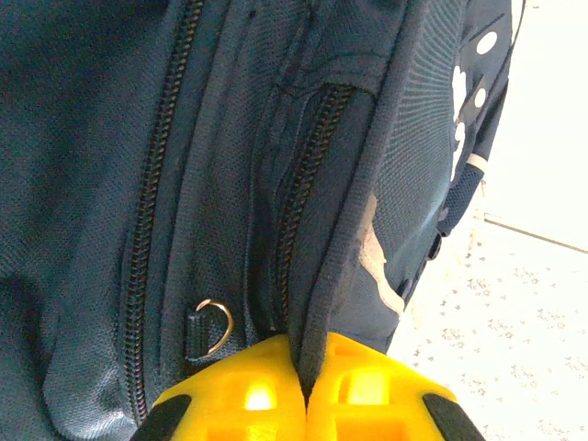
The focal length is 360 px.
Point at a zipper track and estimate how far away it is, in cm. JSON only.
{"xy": [337, 94], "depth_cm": 7.1}
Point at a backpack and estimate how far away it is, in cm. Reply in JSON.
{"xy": [230, 176], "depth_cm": 8.5}
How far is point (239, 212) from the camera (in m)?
0.09
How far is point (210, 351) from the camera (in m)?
0.09
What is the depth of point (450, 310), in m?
0.68
